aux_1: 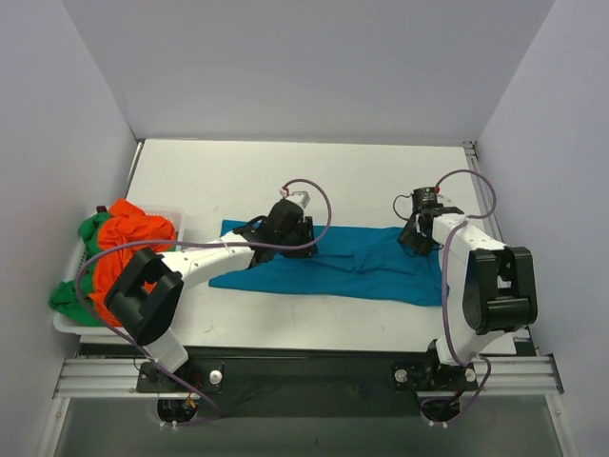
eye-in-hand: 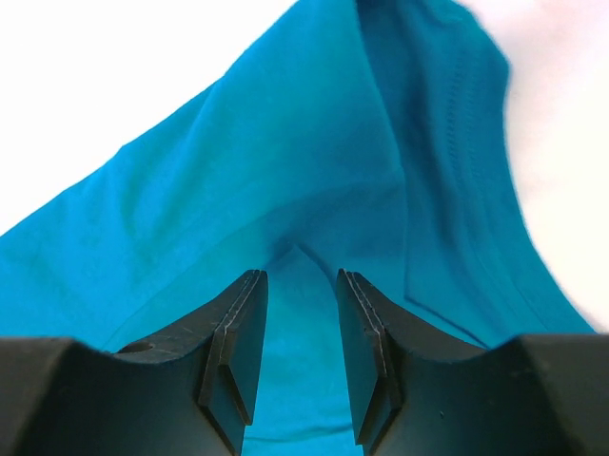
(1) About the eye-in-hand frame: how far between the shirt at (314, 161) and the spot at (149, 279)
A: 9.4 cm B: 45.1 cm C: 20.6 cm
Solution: A
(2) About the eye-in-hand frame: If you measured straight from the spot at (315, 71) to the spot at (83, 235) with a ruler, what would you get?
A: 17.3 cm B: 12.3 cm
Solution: B
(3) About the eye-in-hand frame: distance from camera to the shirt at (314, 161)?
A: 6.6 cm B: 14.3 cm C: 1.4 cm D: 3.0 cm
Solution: B
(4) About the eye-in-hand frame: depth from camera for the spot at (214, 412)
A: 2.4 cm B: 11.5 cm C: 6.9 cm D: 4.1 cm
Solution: C
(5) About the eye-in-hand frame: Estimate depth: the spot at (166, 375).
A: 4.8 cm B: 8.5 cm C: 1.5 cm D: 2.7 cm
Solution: A
